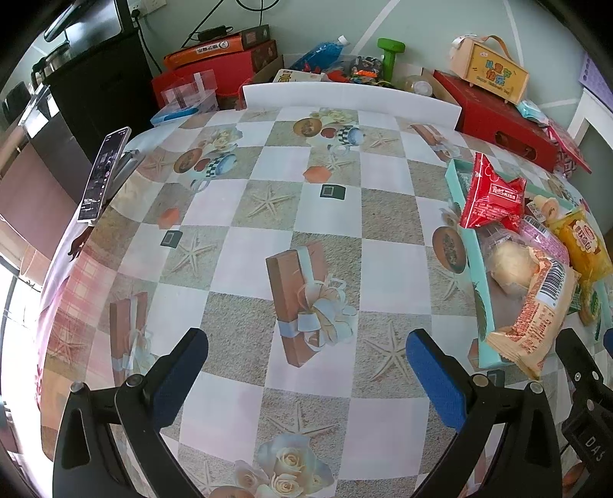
Operator: Find the depth of the surface at 390,135. Give it in centimetres.
Robot: 28.1
Operator: Work out how much farther the surface at 490,202 lies from the camera than the surface at 186,444 does. Give it in centimetres.
Robot: 2.8
Operator: Depth of the surface at 103,272 from the viewer, in centimetres?
Robot: 18.7
Operator: Give me the range from the camera to the surface at 272,357. Give it in centimetres.
Robot: 16.2
Operator: distance camera the surface at 311,382
Give it in centimetres.
Robot: 15.2
Operator: Range to the surface at 113,167, in centimetres?
Robot: 24.6
Operator: Can you estimate how far the surface at 311,382 is from the surface at 490,202, in centimetres?
Robot: 20.8
